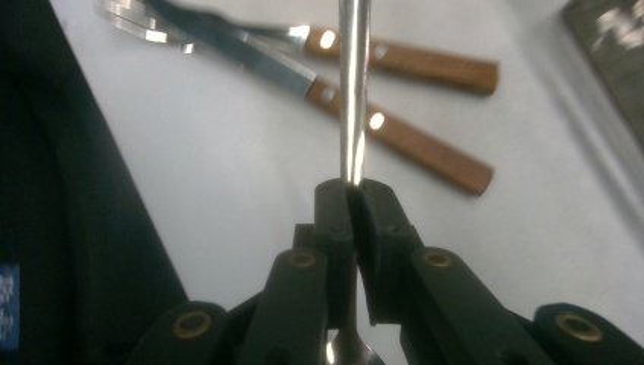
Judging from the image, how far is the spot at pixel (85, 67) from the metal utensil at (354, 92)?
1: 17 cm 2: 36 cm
1
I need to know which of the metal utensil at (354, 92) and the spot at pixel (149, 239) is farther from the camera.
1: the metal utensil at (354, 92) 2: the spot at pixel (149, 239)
2
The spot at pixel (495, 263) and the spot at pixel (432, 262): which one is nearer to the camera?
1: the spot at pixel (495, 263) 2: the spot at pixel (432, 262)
2
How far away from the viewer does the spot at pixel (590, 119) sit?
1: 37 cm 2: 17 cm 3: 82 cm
2
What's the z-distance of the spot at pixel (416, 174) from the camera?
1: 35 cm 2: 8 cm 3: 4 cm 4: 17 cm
4
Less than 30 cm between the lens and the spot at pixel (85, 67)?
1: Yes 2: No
1
